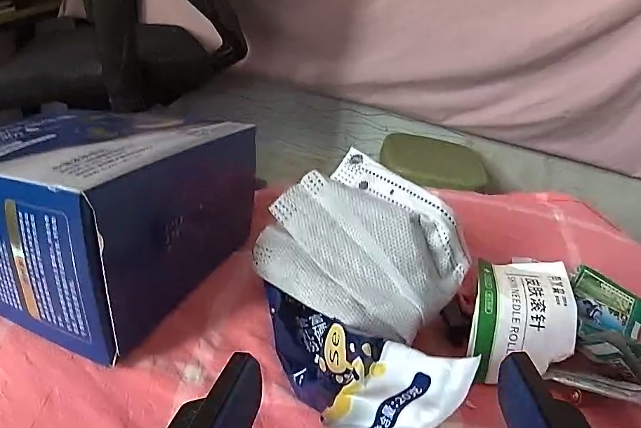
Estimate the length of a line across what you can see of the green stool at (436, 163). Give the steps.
Physical size ≈ 23.4 cm
Opposite edges: (380, 153), (486, 173)
Size in the image = √((486 - 380)² + (173 - 153)²) = 108 px
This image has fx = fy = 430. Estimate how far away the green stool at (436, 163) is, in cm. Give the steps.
Depth = focal length · physical size / size in the image = 430 · 23.4 / 108 = 93.2 cm
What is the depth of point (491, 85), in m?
0.931
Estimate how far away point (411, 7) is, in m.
0.850
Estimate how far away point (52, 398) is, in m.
0.131
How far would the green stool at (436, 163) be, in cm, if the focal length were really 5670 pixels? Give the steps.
Depth = focal length · physical size / size in the image = 5670 · 23.4 / 108 = 1228.5 cm
